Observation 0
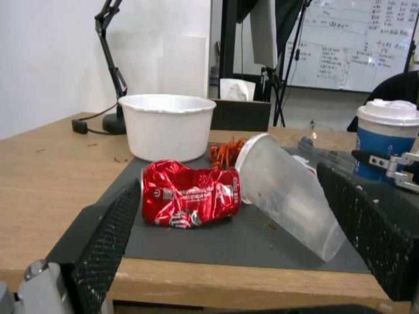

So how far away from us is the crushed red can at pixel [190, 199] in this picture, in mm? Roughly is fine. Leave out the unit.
283
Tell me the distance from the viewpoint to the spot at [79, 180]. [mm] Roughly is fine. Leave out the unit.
381
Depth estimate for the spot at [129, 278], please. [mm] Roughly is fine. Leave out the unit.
209
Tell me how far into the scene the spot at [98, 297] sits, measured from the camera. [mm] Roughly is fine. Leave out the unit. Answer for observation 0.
77
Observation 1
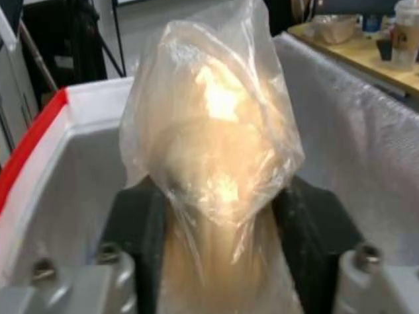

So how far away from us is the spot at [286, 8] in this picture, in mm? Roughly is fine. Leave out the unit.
1449
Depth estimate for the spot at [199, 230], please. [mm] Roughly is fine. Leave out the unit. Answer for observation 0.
276
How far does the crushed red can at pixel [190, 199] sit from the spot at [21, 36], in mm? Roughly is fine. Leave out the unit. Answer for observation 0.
897
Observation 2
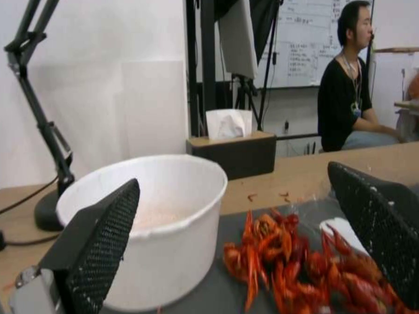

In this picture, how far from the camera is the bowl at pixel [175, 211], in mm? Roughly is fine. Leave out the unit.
402
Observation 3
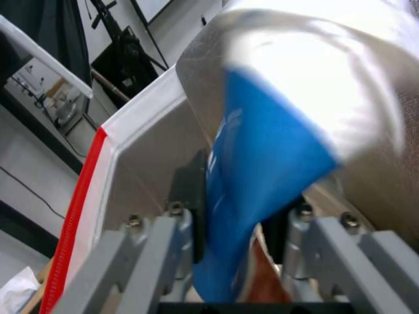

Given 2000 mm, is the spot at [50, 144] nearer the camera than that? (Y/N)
Y
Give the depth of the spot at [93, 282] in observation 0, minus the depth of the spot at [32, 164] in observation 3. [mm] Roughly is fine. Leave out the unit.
-857
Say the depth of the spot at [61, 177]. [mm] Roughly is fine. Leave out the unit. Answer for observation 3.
1082
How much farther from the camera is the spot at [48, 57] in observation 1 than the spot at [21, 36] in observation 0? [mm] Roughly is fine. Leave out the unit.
1588
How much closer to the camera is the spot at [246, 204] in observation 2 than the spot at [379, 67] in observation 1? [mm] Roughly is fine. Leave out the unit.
590
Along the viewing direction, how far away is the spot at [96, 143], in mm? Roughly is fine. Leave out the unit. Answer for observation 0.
545
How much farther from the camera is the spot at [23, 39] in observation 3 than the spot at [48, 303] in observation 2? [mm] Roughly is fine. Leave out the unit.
742
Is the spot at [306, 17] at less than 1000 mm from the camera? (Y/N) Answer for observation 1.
N
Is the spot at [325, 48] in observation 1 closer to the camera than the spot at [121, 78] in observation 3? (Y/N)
Y
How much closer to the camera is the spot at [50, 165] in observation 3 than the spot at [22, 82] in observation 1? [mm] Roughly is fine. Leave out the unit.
1055
